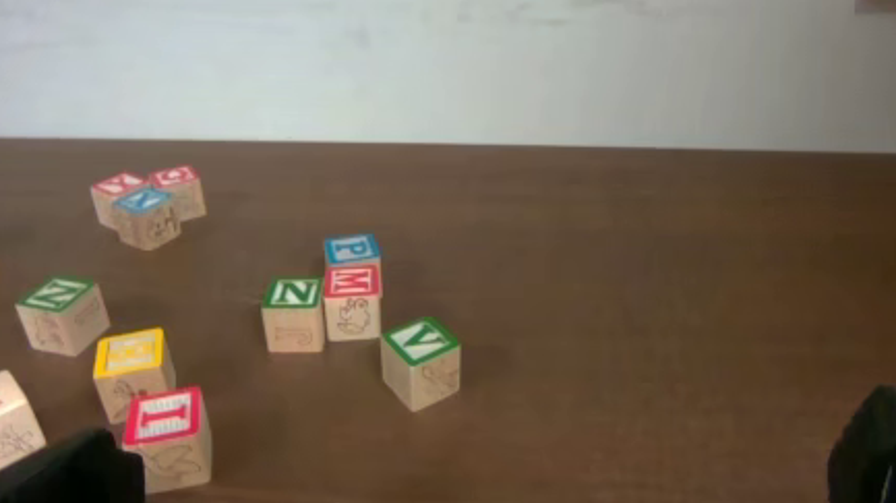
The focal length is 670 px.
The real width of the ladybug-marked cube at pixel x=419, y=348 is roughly 1.7 inches.
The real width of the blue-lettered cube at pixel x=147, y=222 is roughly 1.6 inches.
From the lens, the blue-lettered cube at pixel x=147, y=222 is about 17.9 inches away.
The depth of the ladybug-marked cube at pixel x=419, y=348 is 13.0 inches.
